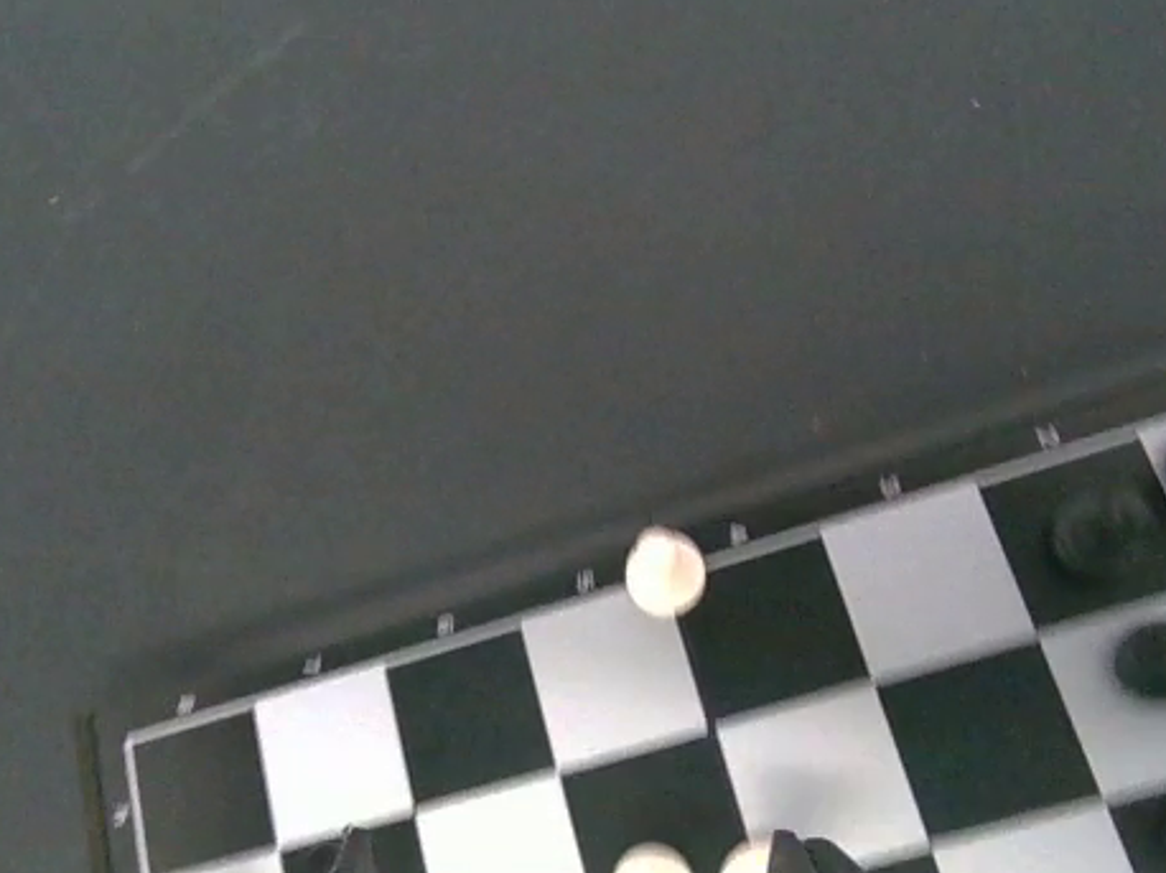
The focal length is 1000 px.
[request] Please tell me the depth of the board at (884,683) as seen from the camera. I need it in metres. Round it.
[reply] 0.19 m
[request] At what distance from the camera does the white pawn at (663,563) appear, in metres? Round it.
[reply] 0.20 m
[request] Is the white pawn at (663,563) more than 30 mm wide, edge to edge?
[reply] nope
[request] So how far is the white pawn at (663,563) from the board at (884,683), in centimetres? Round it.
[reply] 5 cm
